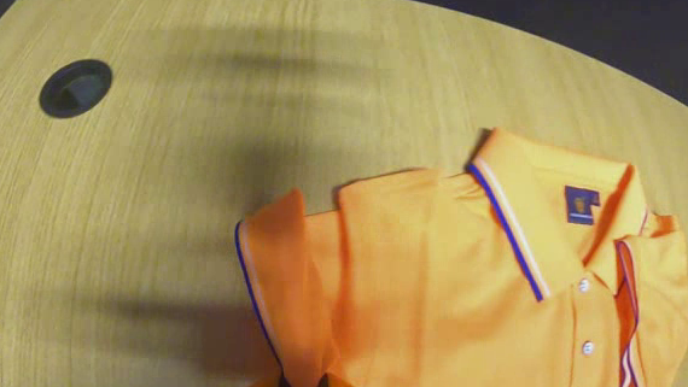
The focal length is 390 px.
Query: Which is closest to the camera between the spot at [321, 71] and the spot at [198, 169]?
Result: the spot at [198, 169]
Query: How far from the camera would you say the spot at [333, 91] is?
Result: about 24.8 cm
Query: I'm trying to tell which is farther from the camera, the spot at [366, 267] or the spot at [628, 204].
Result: the spot at [628, 204]
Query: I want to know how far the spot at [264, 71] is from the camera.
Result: about 24.4 cm
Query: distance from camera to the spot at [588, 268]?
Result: about 22.8 cm
